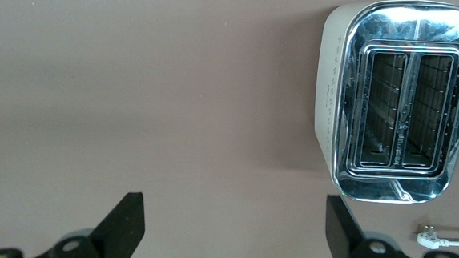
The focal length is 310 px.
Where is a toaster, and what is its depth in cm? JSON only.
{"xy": [397, 59], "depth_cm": 36.0}
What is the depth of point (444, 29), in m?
0.333
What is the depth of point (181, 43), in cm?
52.5
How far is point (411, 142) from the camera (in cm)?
41.9
